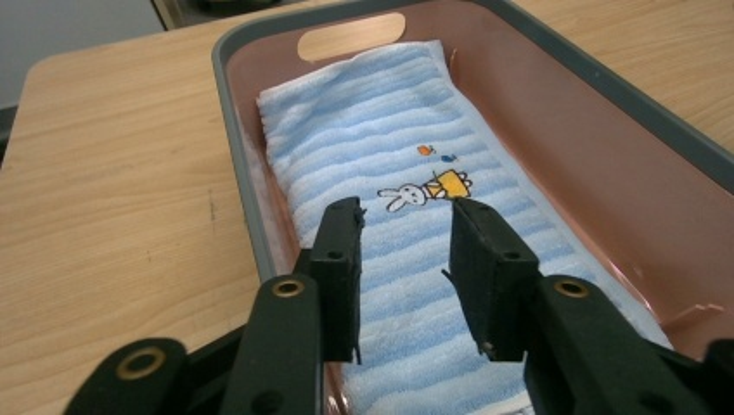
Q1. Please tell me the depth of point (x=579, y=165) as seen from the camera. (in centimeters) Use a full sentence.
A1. Relative to the camera, point (x=579, y=165) sits at a depth of 22.4 cm.

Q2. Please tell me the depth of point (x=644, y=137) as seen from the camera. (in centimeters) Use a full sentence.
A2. Relative to the camera, point (x=644, y=137) sits at a depth of 18.2 cm.

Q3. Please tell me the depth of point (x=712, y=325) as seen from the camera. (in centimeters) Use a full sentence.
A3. Relative to the camera, point (x=712, y=325) sits at a depth of 17.8 cm.

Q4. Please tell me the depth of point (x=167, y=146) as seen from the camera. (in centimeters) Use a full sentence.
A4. Relative to the camera, point (x=167, y=146) sits at a depth of 30.6 cm.

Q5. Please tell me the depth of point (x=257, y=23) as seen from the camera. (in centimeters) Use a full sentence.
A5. Relative to the camera, point (x=257, y=23) sits at a depth of 24.2 cm.

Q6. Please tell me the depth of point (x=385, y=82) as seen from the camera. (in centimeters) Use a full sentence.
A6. Relative to the camera, point (x=385, y=82) sits at a depth of 28.2 cm.

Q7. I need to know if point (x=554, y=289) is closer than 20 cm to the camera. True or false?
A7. True

